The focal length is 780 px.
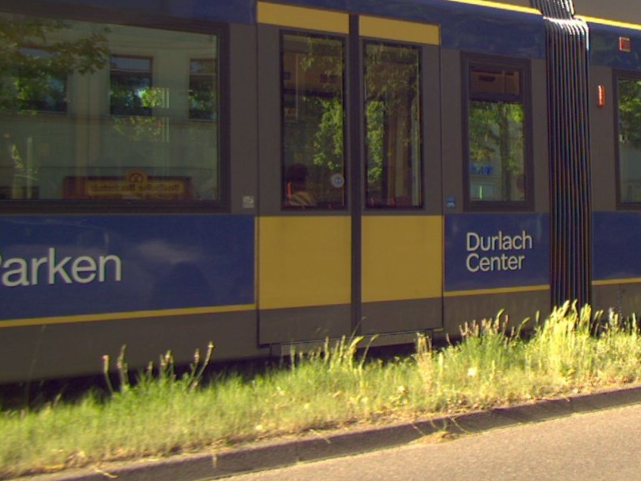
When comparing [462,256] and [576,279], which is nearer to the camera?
[462,256]

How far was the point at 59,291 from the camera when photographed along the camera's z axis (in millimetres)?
5074

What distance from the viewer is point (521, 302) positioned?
21.7ft

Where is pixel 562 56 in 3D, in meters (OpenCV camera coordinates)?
(2.16, -1.57, 6.68)

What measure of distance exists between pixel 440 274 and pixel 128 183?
8.24ft

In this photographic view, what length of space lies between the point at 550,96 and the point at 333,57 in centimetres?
251

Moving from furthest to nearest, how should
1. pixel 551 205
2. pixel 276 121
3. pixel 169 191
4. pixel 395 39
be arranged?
pixel 551 205
pixel 395 39
pixel 276 121
pixel 169 191

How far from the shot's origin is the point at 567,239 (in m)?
6.78

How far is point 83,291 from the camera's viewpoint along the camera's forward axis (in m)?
5.13

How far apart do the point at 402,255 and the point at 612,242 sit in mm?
2243

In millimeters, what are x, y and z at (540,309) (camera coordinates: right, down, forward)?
(1751, 526, 6100)

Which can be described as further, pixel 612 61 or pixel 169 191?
pixel 612 61

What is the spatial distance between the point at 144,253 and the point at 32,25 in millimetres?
2903

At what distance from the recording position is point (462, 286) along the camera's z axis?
6318 millimetres

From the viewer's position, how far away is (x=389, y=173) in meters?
6.03

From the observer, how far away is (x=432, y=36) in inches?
241

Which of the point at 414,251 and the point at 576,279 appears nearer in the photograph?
the point at 414,251

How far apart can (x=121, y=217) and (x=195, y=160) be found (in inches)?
23.2

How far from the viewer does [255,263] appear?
5.59 m

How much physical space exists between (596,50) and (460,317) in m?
2.74

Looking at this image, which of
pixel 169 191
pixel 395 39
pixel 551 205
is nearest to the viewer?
pixel 169 191

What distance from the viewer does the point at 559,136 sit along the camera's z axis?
22.0 feet

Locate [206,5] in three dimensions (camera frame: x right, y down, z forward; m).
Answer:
(-0.77, -1.55, 5.40)
